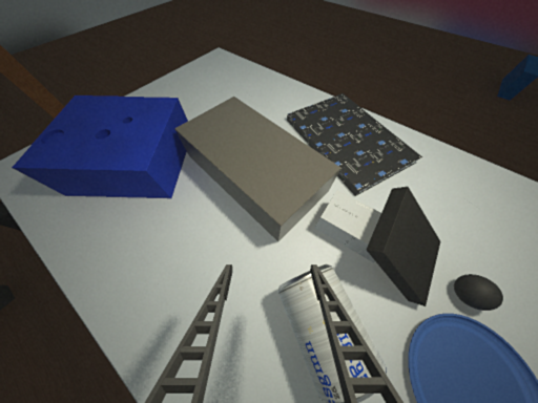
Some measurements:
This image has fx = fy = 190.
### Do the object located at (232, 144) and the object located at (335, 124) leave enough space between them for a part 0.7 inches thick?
Yes

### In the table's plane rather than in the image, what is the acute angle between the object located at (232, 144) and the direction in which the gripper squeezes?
~45°

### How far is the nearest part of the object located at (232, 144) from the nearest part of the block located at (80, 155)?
~0.4 inches

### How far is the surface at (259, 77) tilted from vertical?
~90°

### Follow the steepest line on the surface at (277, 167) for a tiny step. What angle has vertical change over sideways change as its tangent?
~0°

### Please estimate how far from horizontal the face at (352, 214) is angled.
~0°

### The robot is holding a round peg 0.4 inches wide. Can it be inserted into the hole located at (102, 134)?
Yes

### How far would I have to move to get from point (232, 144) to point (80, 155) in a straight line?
~8.8 inches

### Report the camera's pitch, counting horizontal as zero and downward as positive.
~61°

